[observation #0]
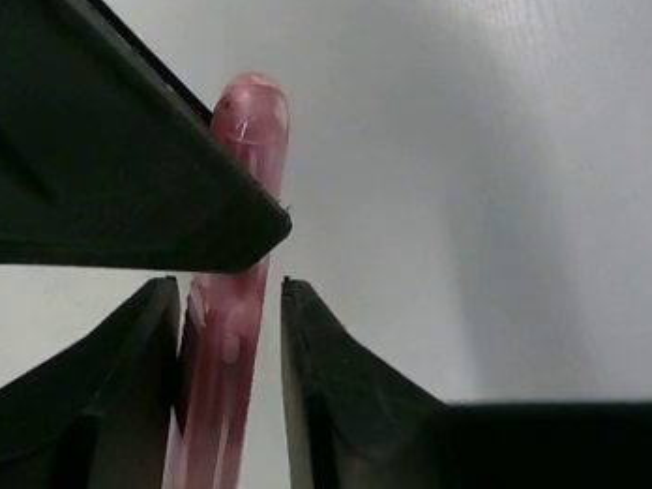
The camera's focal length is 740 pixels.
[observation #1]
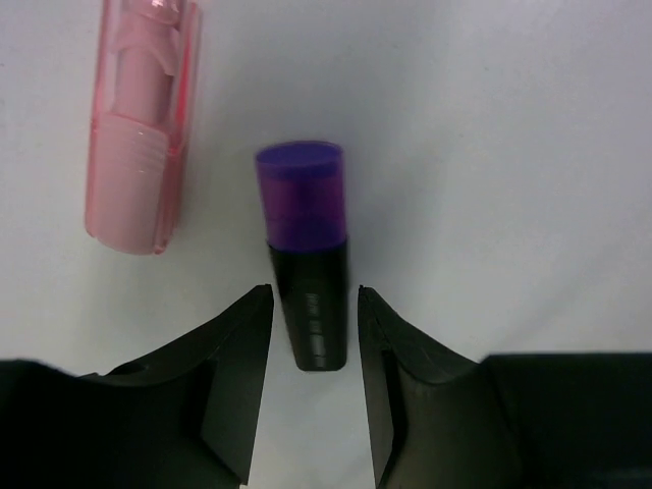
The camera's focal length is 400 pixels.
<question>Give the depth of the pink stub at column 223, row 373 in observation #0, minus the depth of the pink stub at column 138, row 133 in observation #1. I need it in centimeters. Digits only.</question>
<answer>2.7</answer>
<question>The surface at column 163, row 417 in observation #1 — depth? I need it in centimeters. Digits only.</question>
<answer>5.5</answer>
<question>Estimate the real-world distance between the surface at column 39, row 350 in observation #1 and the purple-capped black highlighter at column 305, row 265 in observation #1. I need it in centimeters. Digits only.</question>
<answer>14.4</answer>
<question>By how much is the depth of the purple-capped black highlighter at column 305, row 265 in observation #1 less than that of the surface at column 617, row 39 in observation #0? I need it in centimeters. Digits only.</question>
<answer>15.5</answer>
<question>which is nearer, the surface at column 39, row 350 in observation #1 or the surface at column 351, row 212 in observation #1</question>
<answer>surface at column 351, row 212 in observation #1</answer>
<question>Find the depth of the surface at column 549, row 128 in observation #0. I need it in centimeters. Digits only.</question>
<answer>30.6</answer>
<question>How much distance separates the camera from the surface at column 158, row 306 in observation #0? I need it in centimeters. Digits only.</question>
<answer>12.6</answer>
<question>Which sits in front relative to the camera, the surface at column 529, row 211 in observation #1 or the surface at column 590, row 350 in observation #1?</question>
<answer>surface at column 529, row 211 in observation #1</answer>
